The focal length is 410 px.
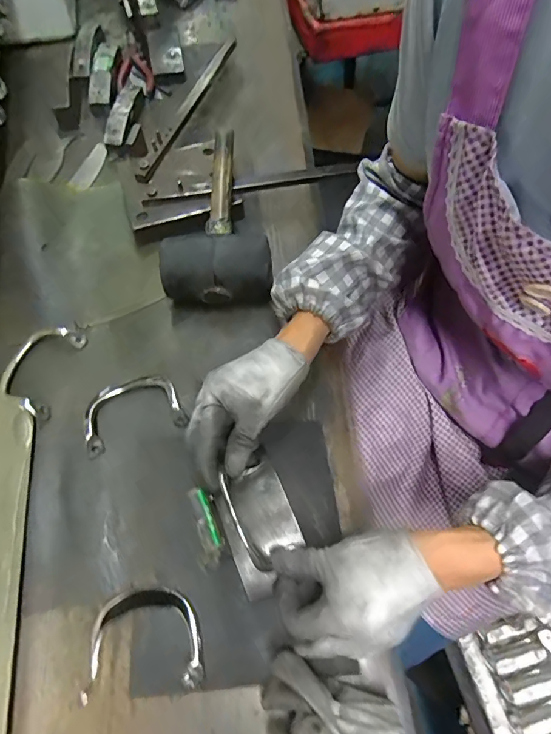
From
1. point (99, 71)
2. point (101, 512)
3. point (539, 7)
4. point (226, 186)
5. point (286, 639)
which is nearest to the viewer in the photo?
point (539, 7)

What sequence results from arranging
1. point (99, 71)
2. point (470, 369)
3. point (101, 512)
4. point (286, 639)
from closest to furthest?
point (286, 639) < point (101, 512) < point (470, 369) < point (99, 71)

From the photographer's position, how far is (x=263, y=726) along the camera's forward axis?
0.310 metres

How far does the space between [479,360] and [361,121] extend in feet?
5.799

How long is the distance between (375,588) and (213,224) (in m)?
0.388

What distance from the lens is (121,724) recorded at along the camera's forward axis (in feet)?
1.035

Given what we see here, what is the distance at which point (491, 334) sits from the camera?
323mm

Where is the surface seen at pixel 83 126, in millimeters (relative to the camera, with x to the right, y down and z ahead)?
(-292, -365, 625)

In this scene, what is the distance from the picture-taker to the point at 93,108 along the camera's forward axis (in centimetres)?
63.7

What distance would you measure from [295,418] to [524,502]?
20.9cm

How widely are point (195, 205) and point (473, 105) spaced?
1.145 ft

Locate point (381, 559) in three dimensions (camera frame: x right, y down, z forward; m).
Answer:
(0.075, 0.137, 0.293)

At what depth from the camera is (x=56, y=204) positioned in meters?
0.523

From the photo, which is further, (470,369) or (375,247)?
(470,369)

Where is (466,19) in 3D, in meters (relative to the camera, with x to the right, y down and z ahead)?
(0.098, -0.179, 0.212)

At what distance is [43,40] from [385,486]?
3.024 feet

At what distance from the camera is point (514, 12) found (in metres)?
0.198

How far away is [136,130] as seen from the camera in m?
0.544

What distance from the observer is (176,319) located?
47.6cm

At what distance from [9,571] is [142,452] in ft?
0.447

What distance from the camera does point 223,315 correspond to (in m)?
0.475

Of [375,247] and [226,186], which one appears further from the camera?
[226,186]

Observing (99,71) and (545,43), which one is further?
(99,71)
